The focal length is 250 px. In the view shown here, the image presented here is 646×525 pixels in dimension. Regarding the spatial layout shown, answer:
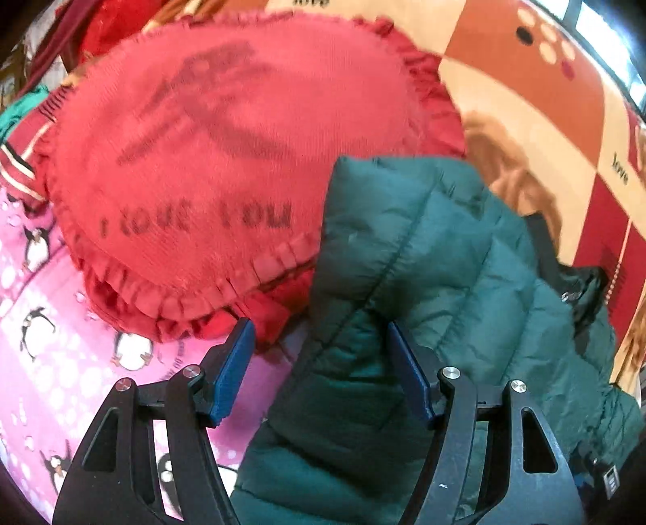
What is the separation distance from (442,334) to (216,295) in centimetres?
13.1

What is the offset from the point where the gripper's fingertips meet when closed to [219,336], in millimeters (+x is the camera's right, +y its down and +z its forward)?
(-66, 12, 21)

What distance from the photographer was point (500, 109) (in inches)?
7.03

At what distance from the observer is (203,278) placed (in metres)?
0.142

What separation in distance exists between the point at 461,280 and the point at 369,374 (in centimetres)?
6.6

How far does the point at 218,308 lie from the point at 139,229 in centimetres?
7.2

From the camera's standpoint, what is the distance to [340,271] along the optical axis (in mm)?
109

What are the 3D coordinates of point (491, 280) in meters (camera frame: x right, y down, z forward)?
(0.097, 0.008, 0.116)

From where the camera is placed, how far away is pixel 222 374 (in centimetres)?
7.6

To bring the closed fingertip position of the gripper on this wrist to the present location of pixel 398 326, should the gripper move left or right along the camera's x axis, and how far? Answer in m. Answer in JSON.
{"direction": "right", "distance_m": 0.035}

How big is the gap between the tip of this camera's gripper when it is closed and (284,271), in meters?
0.046

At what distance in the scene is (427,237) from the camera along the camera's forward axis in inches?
4.21

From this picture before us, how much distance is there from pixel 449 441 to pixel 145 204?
0.585 feet

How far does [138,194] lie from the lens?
0.395 feet

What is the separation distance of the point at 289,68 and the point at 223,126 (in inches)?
2.78

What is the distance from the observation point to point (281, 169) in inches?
5.59

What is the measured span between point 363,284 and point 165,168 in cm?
13.2

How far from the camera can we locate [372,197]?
0.360 ft

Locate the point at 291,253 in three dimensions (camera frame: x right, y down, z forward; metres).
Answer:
(-0.017, -0.007, 0.156)

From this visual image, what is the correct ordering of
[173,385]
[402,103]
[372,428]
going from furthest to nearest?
[402,103] > [372,428] > [173,385]

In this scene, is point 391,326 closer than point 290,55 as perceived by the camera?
Yes

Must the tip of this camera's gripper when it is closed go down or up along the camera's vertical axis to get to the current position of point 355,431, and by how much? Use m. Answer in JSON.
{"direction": "down", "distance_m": 0.043}

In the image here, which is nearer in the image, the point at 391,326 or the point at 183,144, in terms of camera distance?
the point at 391,326

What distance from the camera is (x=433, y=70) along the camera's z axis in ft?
0.629

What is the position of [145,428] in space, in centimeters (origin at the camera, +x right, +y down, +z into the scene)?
(-5.9, 5.6, 5.6)

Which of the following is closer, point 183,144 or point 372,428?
point 372,428

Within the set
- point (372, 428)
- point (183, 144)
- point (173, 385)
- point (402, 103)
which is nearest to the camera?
point (173, 385)
